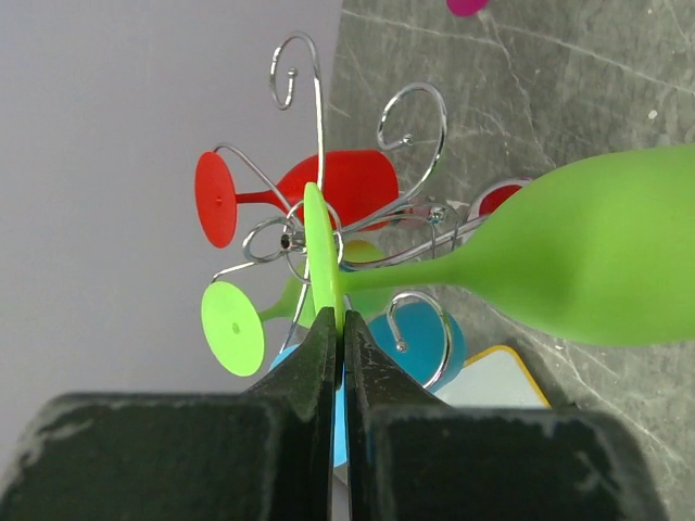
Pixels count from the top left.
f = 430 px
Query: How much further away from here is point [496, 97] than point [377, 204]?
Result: 4.2 inches.
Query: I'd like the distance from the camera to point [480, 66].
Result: 20.7 inches.
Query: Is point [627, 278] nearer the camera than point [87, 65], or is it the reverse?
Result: Point [627, 278].
